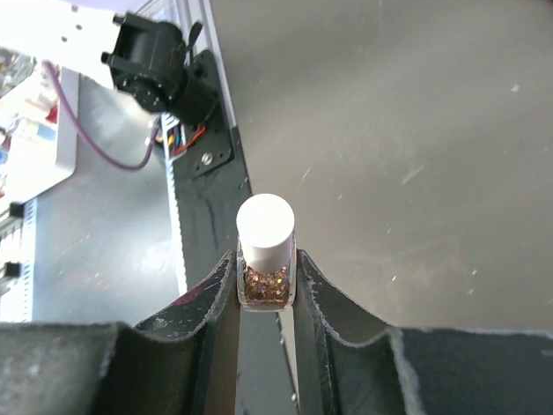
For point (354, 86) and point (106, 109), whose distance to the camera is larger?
Point (106, 109).
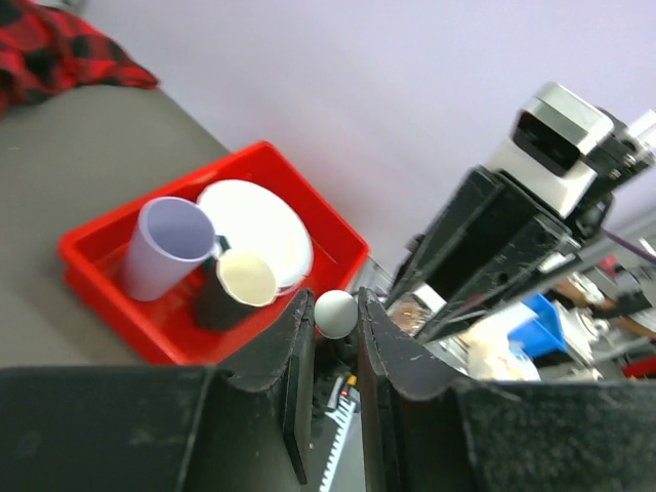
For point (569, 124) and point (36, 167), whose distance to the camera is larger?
Point (36, 167).
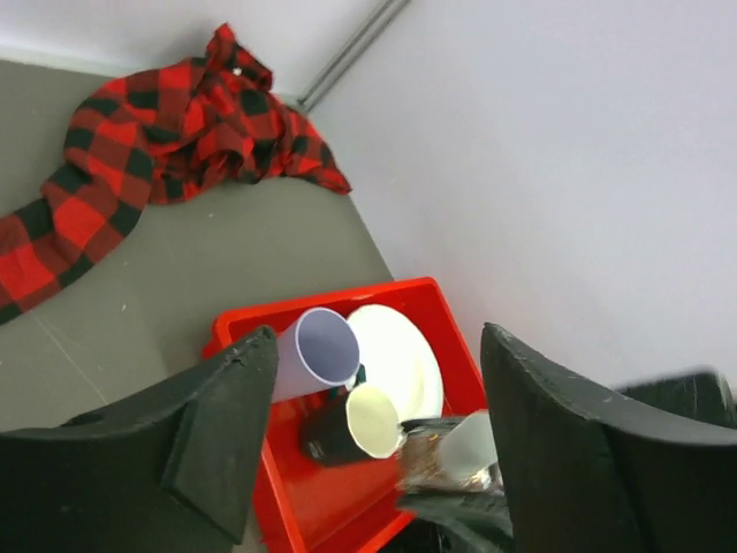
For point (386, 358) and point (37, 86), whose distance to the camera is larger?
Point (386, 358).
